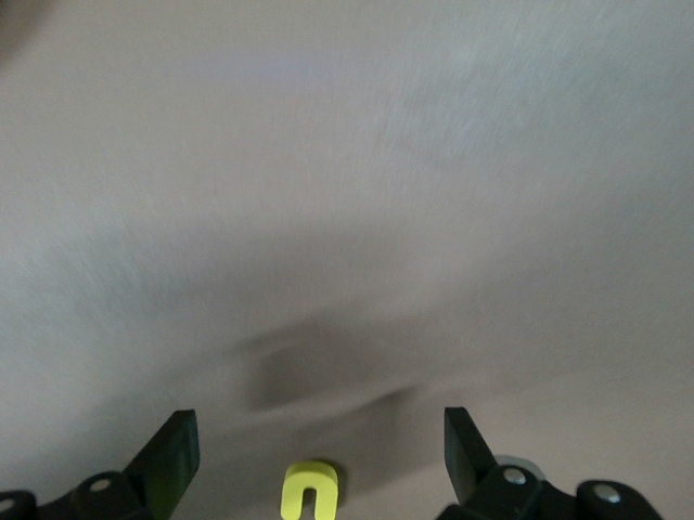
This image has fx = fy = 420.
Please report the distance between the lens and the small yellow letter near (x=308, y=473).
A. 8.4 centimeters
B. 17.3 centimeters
B.

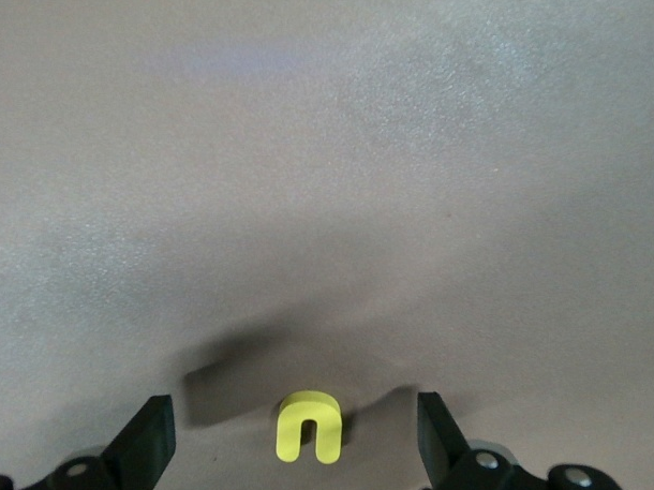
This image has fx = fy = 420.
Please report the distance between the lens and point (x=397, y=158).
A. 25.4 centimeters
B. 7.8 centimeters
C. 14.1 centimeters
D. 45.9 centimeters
C.

